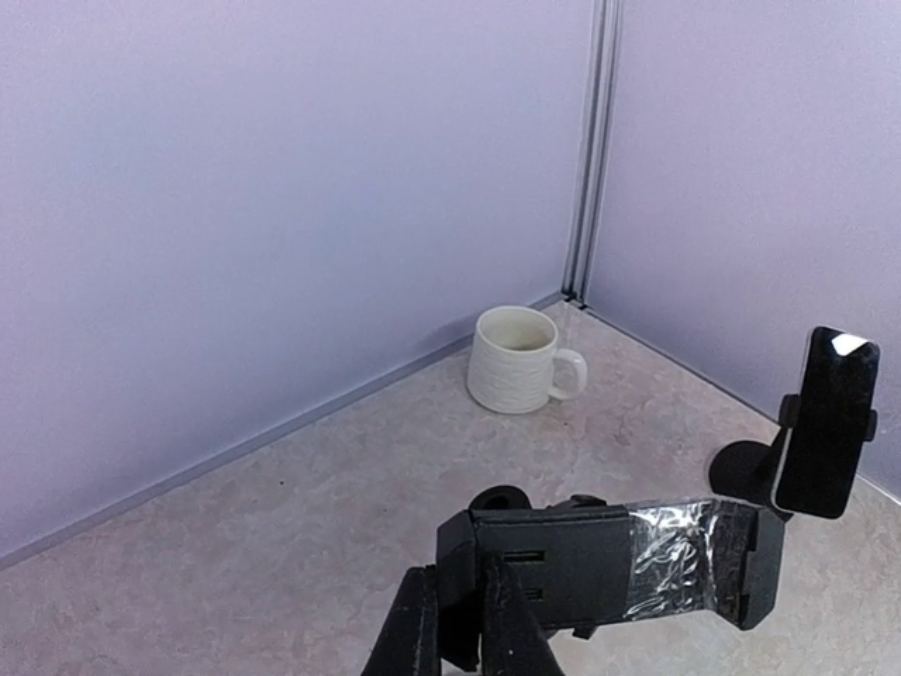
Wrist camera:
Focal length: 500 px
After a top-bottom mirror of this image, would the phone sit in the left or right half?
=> right
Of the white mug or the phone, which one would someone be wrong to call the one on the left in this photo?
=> the phone
